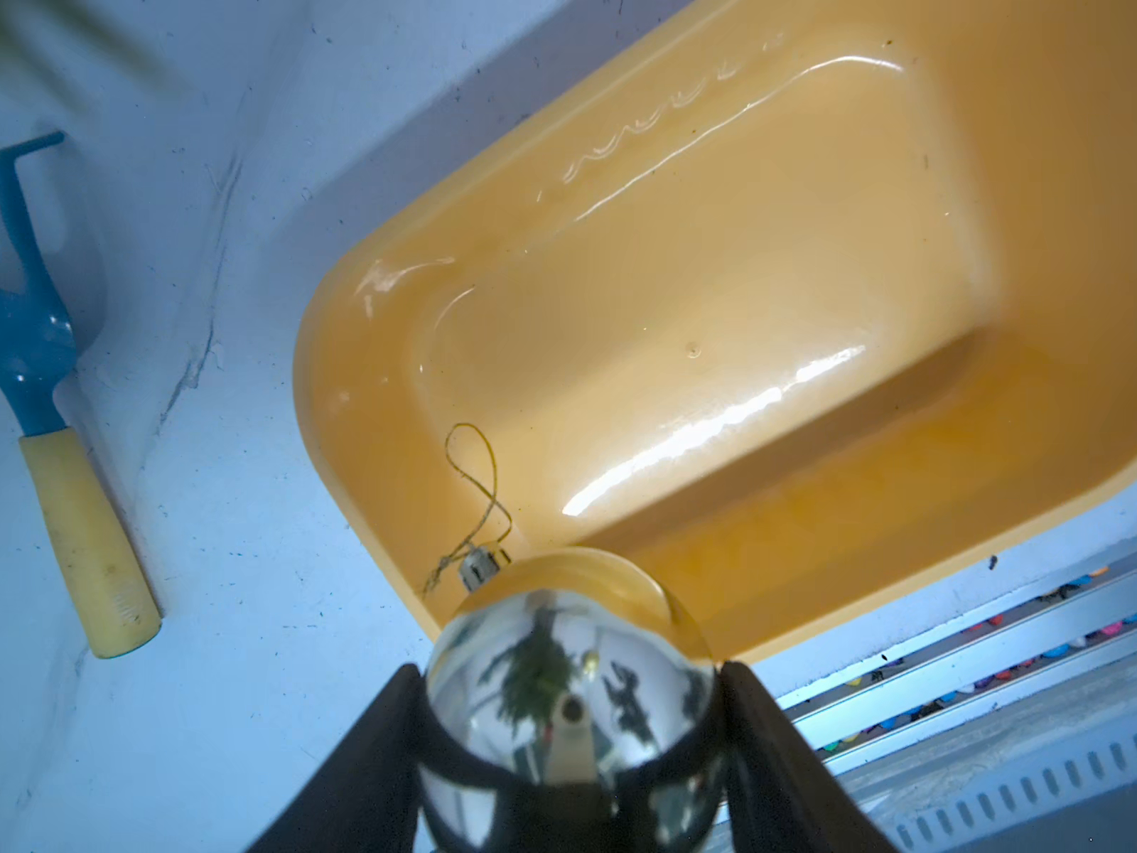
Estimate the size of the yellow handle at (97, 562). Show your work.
Physical size ≈ 9.8 cm
Opposite edges: (47, 434), (132, 649)
Apparent size = √((132 - 47)² + (649 - 434)²) = 231 px
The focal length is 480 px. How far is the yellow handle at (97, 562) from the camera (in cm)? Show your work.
Distance = focal length × physical size / apparent size = 480 × 9.8 / 231 = 20.4 cm
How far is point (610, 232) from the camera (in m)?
0.186
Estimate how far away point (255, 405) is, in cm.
21.1
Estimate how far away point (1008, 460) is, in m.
0.163
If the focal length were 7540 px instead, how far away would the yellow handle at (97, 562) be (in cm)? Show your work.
Distance = focal length × physical size / apparent size = 7540 × 9.8 / 231 = 319.9 cm
